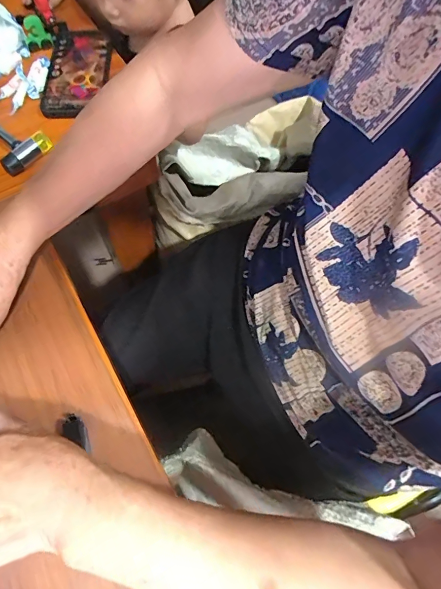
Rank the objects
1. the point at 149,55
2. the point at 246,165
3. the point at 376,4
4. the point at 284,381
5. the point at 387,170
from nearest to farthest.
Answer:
the point at 376,4, the point at 387,170, the point at 149,55, the point at 284,381, the point at 246,165

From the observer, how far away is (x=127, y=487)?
0.760ft

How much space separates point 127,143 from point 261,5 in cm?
14.2

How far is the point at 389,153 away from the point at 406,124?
20 mm

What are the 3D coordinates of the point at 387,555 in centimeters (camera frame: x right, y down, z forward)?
(9.0, 14.5, 24.3)

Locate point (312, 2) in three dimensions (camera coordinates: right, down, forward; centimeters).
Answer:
(5.4, -17.7, 22.1)

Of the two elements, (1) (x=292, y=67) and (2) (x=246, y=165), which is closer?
(1) (x=292, y=67)

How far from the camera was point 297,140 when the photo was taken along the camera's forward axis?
0.660 m

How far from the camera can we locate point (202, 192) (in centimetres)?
64.2

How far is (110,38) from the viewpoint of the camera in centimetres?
49.7

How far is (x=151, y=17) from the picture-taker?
45.0 cm

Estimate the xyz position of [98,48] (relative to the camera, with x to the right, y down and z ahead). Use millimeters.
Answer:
(-171, -346, 474)

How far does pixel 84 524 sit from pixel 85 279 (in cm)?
84.6

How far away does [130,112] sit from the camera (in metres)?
0.293

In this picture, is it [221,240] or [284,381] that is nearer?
[284,381]

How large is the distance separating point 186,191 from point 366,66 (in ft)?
1.133

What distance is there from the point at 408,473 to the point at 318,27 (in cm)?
37.5

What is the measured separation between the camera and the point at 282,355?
0.375 meters

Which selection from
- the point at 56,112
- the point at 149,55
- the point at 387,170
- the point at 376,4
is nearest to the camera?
the point at 376,4

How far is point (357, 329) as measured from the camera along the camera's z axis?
30.6 centimetres

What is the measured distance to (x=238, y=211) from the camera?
0.557m

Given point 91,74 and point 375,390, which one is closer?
point 375,390

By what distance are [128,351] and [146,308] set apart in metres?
0.058
